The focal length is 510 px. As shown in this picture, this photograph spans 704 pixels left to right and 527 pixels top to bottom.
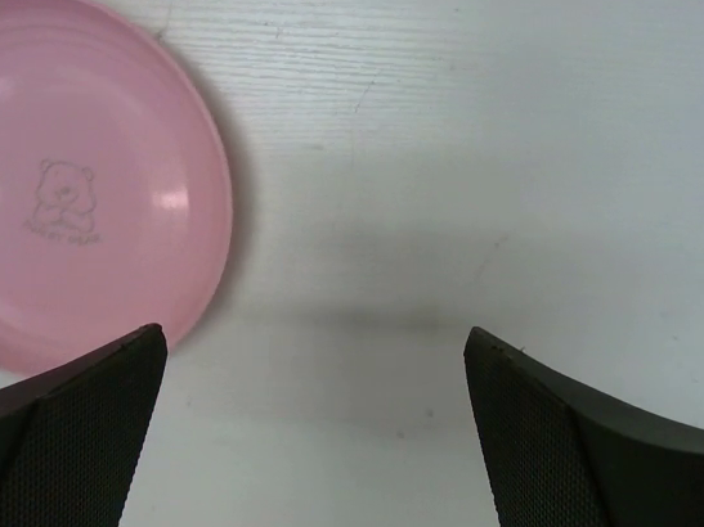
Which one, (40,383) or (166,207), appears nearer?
(40,383)

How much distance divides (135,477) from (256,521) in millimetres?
81

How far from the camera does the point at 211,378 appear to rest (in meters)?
0.290

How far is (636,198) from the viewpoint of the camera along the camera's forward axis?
265 mm

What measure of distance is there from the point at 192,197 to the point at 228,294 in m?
0.057

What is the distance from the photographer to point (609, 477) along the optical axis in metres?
0.072

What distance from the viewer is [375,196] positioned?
26.7 cm

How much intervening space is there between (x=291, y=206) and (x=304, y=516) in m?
0.193

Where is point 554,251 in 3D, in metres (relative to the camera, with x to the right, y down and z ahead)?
(0.107, -0.006, 0.272)

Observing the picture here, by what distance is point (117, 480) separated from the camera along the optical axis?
0.114 m

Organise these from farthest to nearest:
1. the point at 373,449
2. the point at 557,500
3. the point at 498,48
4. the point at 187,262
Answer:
1. the point at 373,449
2. the point at 187,262
3. the point at 498,48
4. the point at 557,500

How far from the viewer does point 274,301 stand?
0.280 meters

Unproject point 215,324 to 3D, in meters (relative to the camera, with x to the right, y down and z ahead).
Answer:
(-0.078, 0.035, 0.283)

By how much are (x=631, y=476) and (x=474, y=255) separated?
0.211m

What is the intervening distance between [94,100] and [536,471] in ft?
0.871

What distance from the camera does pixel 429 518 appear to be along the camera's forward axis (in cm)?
30.7

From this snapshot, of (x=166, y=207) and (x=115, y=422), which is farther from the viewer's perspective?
(x=166, y=207)

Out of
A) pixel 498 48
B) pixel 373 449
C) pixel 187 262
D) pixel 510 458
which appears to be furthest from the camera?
pixel 373 449

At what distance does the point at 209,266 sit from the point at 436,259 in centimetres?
12.4

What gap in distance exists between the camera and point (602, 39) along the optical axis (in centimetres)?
25.0

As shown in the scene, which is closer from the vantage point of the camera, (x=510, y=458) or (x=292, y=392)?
(x=510, y=458)

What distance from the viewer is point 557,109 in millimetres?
257

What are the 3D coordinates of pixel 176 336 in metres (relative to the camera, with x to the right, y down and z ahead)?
(-0.095, 0.039, 0.268)
